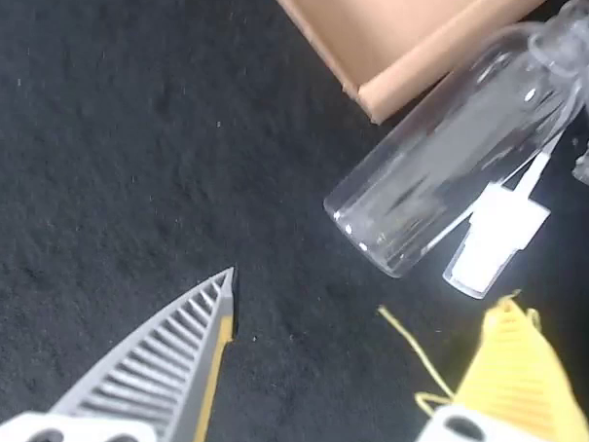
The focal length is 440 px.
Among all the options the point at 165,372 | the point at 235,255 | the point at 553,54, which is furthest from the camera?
the point at 235,255

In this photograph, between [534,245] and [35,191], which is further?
[35,191]

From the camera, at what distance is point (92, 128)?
241 millimetres

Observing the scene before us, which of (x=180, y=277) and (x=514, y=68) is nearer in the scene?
(x=514, y=68)

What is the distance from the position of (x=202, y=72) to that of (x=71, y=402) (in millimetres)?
175

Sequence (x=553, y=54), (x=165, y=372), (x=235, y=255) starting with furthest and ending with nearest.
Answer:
(x=235, y=255) > (x=553, y=54) > (x=165, y=372)

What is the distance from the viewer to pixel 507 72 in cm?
15.6

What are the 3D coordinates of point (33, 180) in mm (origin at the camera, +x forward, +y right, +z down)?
(254, -152, -23)

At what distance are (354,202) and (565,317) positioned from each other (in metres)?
0.098

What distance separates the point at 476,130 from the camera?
16.0 cm

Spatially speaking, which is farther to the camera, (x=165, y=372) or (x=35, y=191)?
(x=35, y=191)

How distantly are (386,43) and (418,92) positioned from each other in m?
0.033

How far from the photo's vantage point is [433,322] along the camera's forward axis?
7.69 inches

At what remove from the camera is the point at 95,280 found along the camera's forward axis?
0.244m

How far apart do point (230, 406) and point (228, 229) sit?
0.090m

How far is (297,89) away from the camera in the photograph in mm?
206

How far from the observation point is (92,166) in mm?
242

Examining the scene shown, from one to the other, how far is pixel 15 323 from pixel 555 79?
0.982 feet

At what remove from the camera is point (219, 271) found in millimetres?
222

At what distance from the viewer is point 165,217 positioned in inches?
9.02

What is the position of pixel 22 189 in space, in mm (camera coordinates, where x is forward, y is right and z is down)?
(256, -159, -19)

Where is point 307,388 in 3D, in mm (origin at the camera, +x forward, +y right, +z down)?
(213, 6, 80)

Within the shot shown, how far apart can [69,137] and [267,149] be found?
119 mm
